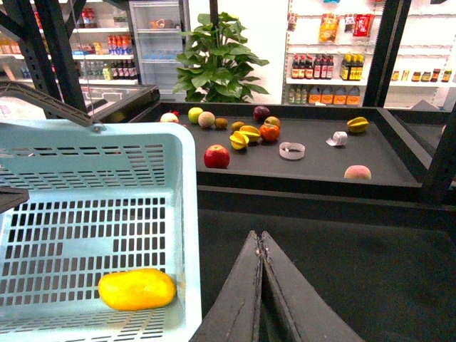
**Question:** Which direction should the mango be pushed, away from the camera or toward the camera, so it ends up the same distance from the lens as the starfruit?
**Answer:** away from the camera

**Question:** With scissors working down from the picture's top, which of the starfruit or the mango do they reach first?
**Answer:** the starfruit

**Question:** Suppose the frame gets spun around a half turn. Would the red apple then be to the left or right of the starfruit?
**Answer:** right

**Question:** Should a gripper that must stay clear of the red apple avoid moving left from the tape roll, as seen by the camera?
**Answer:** yes

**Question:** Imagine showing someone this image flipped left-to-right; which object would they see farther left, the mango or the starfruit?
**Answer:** the starfruit

